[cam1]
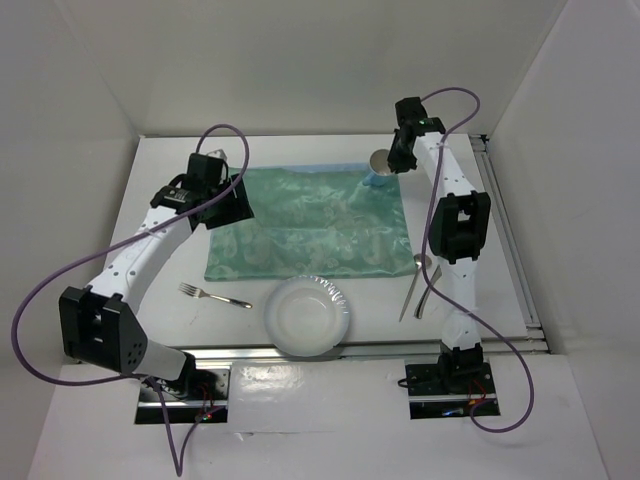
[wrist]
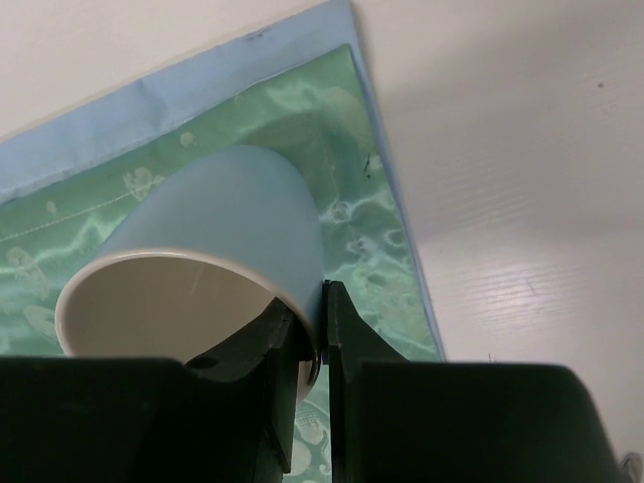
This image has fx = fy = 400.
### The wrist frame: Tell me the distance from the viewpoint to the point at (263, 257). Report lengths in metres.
approximately 0.111 m

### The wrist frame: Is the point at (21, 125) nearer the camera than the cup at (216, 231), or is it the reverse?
the cup at (216, 231)

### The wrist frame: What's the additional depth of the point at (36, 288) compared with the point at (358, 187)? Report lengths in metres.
approximately 0.050 m

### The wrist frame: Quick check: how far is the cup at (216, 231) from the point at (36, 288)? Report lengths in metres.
approximately 0.239 m

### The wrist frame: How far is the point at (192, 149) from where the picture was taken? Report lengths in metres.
approximately 0.224 m

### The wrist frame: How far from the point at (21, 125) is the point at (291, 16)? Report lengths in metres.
approximately 0.179 m

